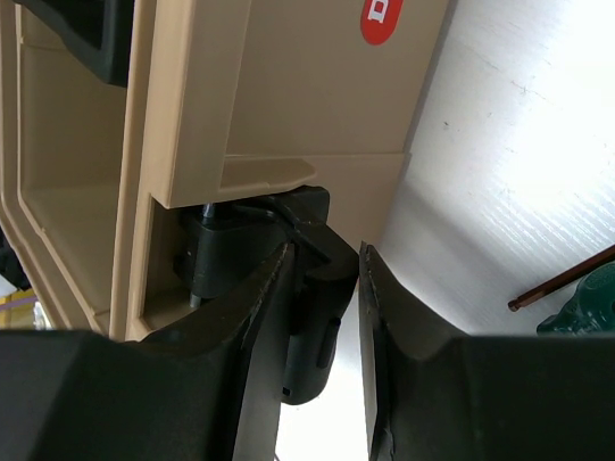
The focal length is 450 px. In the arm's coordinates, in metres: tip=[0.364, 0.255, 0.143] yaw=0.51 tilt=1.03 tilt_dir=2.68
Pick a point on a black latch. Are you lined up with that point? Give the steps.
Black latch: pixel (318, 313)
Going straight down, the gripper lands at: (328, 254)
Gap right in the picture ≈ 0.010 m (measured in the arm's xy plane; from this camera angle, the point appears left of the landing spot)
Gap up in the picture ≈ -0.015 m
Picture right, in the arm's axes = (cos(yaw), sin(yaw)) = (cos(0.51), sin(0.51)) = (0.873, 0.488)
Picture up, in the arm's axes = (-sin(yaw), cos(yaw)) = (-0.488, 0.873)
Move = gap right * picture right + gap up * picture up = 0.010 * (0.873, 0.488) + (-0.015) * (-0.488, 0.873) = (0.016, -0.008) m
New position = tip + move = (0.364, 0.255) + (0.016, -0.008) = (0.380, 0.247) m
Length of the move = sqrt(0.016^2 + (-0.008)^2) = 0.018 m
Lined up (within 0.02 m)? 0.018 < 0.02, so yes
